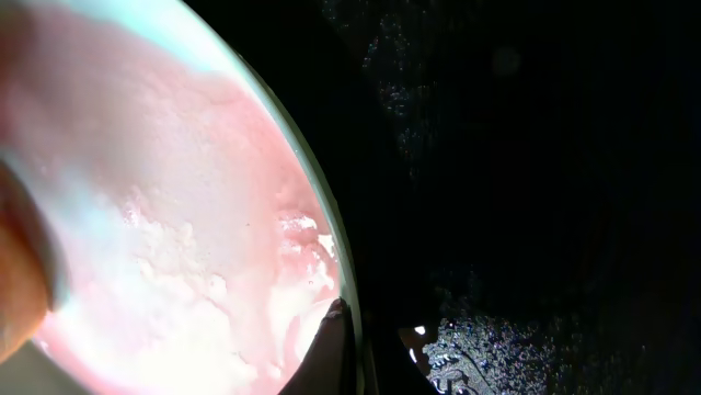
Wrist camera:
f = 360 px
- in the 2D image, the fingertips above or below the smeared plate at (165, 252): below
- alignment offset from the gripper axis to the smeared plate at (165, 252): 60 millimetres to the left and 6 millimetres up
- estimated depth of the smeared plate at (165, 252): 116 millimetres
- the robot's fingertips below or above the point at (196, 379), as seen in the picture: above
